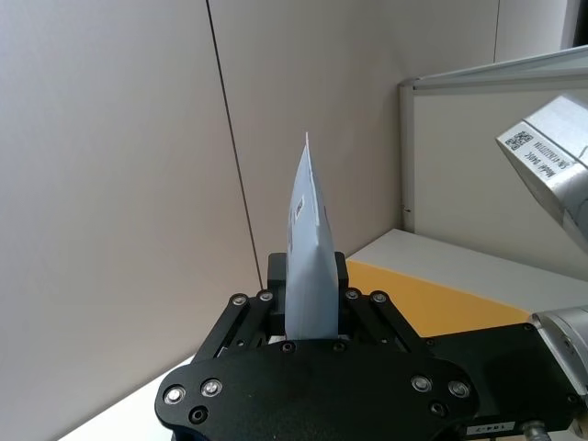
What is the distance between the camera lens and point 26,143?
386 millimetres

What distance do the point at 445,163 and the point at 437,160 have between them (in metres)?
0.018

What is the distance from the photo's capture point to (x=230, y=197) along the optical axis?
2.014 feet

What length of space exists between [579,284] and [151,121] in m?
0.808

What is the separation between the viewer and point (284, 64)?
590 millimetres

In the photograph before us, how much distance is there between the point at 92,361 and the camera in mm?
495

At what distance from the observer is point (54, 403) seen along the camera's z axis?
0.468 meters

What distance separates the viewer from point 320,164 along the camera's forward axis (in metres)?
0.717

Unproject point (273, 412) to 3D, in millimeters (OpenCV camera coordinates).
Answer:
(-5, 51, 96)

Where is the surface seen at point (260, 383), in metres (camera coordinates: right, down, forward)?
(-0.010, 0.047, 0.105)

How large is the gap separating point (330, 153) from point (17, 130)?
507mm

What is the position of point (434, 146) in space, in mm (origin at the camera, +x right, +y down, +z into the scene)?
(319, -170, 814)

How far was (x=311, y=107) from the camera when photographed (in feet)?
2.159

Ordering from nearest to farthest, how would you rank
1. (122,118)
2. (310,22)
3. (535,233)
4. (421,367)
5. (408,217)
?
(421,367)
(122,118)
(310,22)
(535,233)
(408,217)

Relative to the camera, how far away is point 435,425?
3.61 inches

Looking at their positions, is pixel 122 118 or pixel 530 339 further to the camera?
pixel 122 118

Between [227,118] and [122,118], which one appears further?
[227,118]

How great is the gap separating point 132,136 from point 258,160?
0.213 m

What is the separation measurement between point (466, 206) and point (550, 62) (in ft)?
1.200

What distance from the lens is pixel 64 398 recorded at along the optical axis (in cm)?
47.6

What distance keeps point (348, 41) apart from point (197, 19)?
313mm

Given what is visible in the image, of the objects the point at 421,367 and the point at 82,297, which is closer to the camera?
the point at 421,367

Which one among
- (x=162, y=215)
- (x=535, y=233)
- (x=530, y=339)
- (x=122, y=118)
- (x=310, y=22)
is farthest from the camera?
(x=535, y=233)
